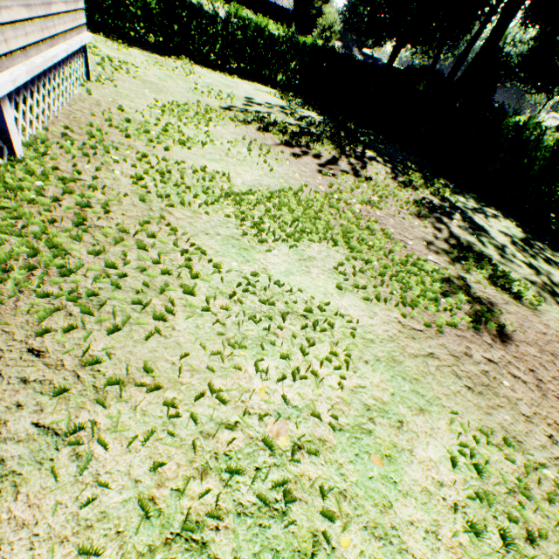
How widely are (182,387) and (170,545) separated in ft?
2.79

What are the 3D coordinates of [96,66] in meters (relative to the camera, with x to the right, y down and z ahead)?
(-4.99, -5.80, 7.62)

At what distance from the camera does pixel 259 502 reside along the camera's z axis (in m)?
1.65

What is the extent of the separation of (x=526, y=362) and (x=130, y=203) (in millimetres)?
5181

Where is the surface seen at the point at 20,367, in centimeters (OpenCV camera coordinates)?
(-169, 57, 183)

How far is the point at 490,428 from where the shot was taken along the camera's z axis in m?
2.54

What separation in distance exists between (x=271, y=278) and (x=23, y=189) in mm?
2876

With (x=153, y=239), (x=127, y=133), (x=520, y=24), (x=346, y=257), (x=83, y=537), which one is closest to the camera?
(x=83, y=537)

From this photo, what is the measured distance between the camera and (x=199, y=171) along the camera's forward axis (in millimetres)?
4613

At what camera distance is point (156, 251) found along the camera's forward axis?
3008 mm

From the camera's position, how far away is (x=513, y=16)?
3158 cm

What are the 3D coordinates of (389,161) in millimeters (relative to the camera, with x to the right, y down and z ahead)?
(3601, -3857, 9109)

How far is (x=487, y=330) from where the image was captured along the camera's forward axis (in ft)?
11.8

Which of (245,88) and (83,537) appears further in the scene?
(245,88)

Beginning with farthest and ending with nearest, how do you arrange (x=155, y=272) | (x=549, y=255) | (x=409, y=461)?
(x=549, y=255)
(x=155, y=272)
(x=409, y=461)

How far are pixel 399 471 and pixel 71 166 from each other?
492cm

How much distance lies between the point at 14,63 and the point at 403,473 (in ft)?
19.2

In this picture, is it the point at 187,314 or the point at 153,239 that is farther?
the point at 153,239

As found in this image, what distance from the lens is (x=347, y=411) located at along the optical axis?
2.27m

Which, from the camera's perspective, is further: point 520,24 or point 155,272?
point 520,24

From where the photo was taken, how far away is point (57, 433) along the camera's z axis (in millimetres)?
1609

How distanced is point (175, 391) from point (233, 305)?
1.00 m

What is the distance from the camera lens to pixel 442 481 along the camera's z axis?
2086 mm
